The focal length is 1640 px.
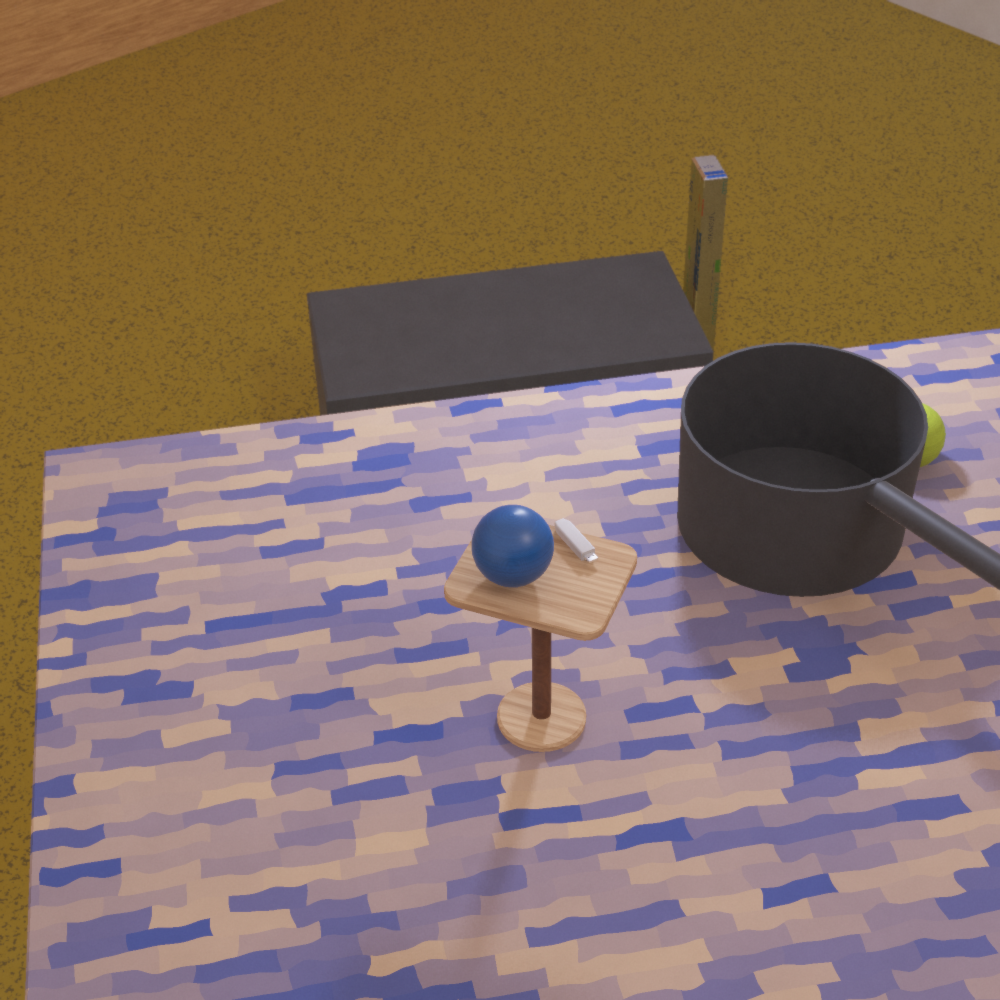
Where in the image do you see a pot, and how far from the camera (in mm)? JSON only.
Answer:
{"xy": [814, 445], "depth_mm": 1474}

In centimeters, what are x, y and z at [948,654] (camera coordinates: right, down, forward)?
(35.3, 12.2, 128.9)

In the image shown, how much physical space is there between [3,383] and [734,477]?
2.22m

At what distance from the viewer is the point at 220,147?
387.2 cm

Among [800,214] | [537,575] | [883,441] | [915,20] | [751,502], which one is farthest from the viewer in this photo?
[915,20]

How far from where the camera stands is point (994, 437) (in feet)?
4.90

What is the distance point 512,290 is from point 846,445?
136.4 centimetres

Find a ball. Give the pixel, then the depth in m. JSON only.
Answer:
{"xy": [512, 545], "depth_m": 1.093}

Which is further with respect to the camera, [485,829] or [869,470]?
[869,470]

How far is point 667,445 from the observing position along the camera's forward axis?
1.49 metres

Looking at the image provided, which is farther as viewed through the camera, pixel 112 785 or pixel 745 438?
pixel 745 438

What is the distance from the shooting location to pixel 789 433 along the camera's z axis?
1473mm

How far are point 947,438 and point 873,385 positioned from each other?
0.14 metres

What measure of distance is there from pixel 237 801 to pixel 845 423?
0.63m

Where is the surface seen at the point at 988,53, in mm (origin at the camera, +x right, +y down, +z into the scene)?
(1246, -1139, 4175)

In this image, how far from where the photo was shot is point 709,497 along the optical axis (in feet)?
4.34

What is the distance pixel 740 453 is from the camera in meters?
1.48

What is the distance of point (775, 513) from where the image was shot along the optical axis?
1.29 metres

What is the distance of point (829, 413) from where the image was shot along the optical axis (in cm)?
144.7
